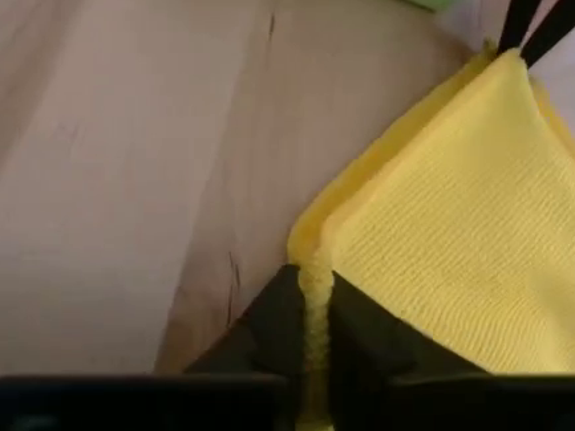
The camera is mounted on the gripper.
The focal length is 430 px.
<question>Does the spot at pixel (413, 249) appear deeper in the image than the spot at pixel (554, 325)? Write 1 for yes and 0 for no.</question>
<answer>0</answer>
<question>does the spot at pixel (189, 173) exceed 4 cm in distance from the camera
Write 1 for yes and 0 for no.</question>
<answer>1</answer>
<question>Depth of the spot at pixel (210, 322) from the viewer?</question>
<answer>That's 9.6 cm.</answer>
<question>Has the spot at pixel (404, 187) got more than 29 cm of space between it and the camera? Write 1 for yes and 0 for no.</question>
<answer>0</answer>
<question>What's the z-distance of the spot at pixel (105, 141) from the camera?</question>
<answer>Its depth is about 9.2 cm.</answer>
